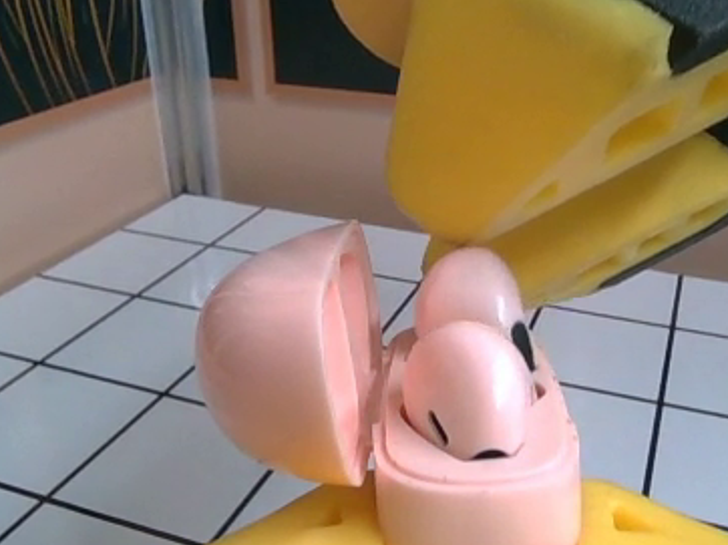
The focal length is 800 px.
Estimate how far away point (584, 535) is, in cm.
7.6
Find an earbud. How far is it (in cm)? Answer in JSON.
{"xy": [467, 379], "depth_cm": 7.4}
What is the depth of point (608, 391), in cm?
52.0
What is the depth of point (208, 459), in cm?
44.9
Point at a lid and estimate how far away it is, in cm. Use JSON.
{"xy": [288, 328], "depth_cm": 7.2}
